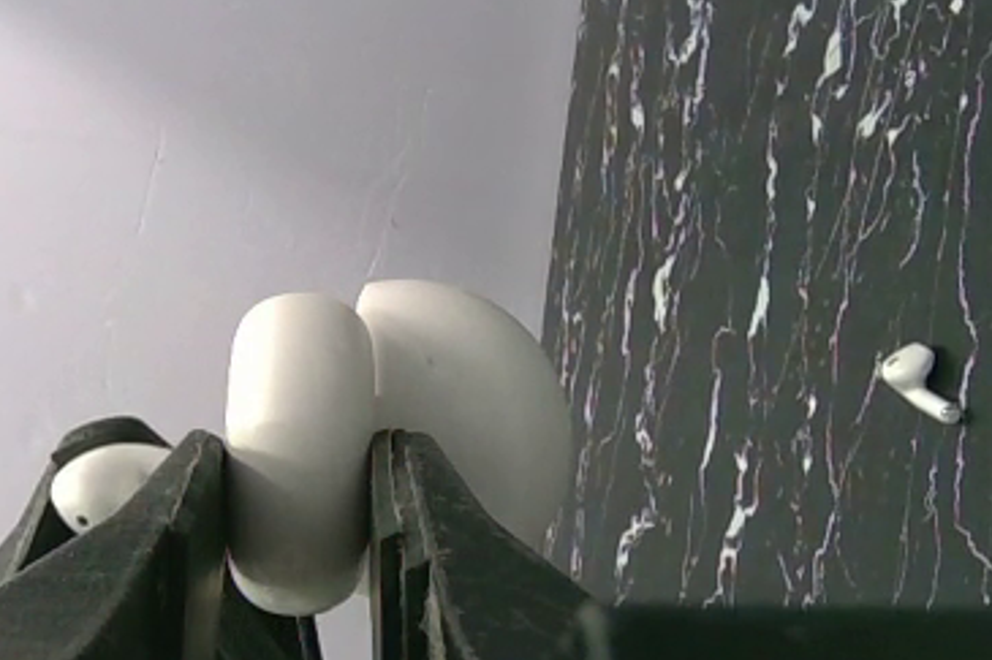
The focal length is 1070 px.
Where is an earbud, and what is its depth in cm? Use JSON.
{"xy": [909, 368], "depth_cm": 34.0}
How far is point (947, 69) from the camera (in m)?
0.354
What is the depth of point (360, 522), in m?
0.140
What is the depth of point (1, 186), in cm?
84.4
